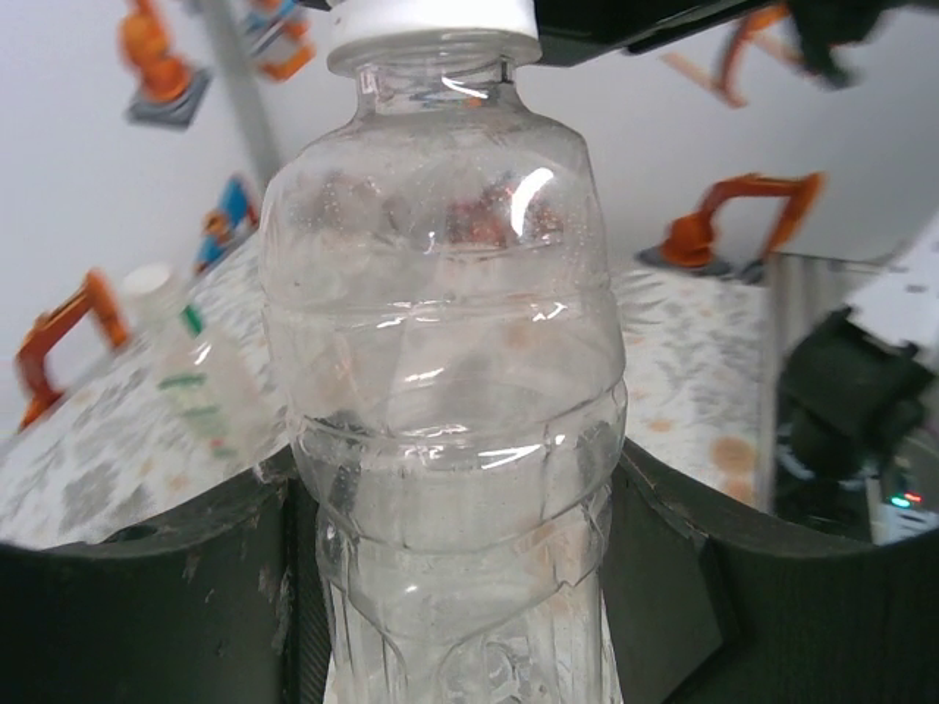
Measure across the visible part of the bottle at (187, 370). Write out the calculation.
Physical span ≈ 7.0 cm
Opposite edges: (157, 386), (235, 346)
Span in the image = √((235 − 157)² + (386 − 346)²) = 88 px
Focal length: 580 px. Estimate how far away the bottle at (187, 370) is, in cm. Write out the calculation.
Depth = focal length × physical span ÷ span in the image = 580 × 7.0 ÷ 88 = 46.1 cm
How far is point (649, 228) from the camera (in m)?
0.747
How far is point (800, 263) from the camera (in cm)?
68.9
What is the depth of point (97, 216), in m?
0.672
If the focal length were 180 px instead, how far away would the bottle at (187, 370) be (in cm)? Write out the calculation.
Depth = focal length × physical span ÷ span in the image = 180 × 7.0 ÷ 88 = 14.3 cm
